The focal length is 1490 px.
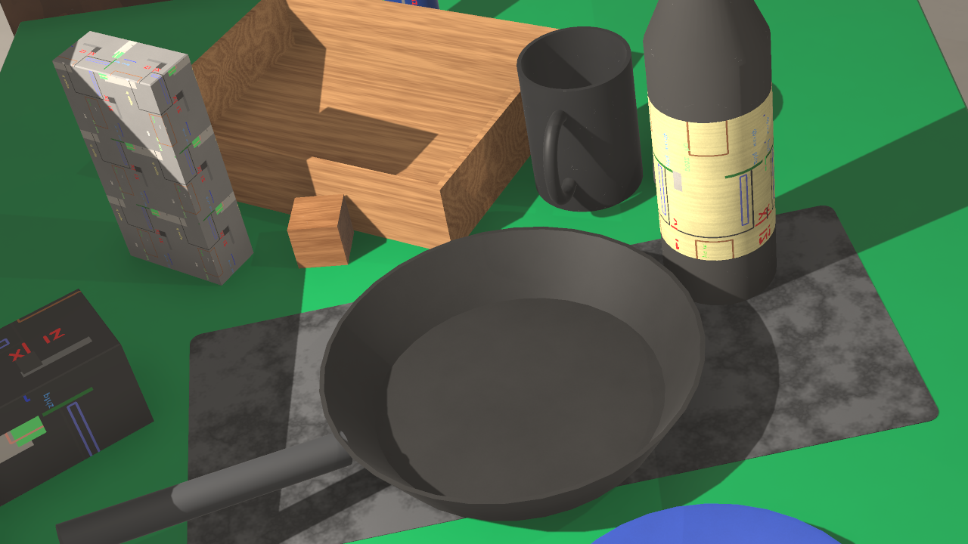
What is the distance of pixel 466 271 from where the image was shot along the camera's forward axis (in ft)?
3.325

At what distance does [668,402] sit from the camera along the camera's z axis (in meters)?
0.918

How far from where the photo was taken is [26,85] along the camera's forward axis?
4.375 ft

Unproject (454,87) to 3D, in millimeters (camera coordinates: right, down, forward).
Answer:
(-24, -152, 1225)

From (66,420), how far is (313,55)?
18.20 inches

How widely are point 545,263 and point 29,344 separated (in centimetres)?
34.0

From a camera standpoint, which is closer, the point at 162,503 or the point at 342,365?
the point at 162,503

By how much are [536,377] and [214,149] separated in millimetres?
280

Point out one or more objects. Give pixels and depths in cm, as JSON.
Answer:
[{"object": "mug", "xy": [581, 119], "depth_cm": 103.0}, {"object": "bin", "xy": [370, 111], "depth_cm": 121.6}]

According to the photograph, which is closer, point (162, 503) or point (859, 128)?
point (162, 503)

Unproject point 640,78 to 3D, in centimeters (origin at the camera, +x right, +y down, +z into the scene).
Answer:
(12.5, -15.5, 119.9)

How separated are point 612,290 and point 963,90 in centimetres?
136.6

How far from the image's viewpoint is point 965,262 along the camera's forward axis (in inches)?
38.86

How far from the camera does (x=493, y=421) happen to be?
937 mm

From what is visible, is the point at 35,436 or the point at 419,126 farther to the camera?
the point at 419,126

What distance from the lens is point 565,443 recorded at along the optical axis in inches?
35.99

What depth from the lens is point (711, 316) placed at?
0.984 m

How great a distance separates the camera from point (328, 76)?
126.4 centimetres
